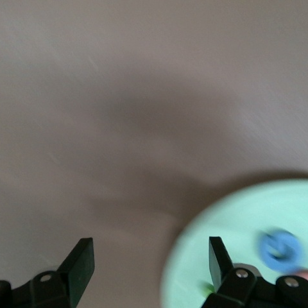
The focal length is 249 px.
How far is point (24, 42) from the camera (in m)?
0.214
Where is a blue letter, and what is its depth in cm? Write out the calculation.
Pixel: (280, 249)
Edge pixels: (258, 251), (302, 251)
Apparent size = 302 - 258 = 44 px
Physical size: about 3.2 cm
Depth = focal length * physical size / apparent size = 249 * 3.2 / 44 = 18.1 cm
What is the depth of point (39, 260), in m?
0.241
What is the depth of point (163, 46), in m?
0.193
